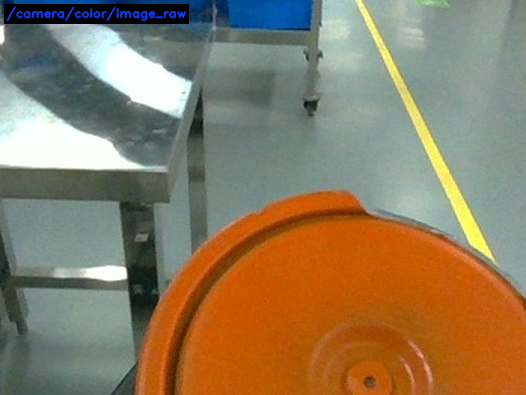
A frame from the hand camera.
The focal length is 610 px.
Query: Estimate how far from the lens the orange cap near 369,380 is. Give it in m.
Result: 0.067 metres
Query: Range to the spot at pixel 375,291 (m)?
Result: 0.068 metres
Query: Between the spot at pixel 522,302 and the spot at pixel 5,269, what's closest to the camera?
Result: The spot at pixel 522,302
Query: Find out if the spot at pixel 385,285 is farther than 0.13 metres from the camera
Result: No
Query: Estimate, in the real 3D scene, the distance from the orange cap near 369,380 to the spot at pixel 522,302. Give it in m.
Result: 0.020 metres
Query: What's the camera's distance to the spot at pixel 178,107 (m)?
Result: 0.790 metres
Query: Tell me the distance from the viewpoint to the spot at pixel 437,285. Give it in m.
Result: 0.068 metres
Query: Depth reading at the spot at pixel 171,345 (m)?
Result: 0.067 metres
